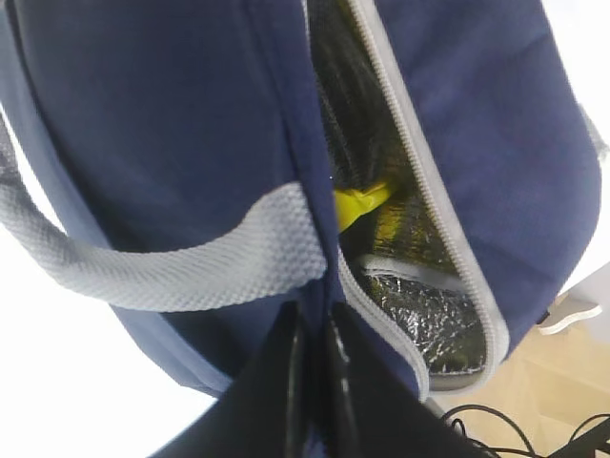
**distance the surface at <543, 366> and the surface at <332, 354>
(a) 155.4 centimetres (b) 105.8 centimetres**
a

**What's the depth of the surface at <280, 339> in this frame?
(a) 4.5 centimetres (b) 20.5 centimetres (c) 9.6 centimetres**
c

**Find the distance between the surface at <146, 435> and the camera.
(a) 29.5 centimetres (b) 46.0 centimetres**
a

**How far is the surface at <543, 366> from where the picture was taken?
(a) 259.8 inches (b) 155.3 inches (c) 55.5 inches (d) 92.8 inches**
c

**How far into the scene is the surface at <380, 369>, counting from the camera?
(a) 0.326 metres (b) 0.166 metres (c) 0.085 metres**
c

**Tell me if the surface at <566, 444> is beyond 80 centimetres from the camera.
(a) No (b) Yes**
a

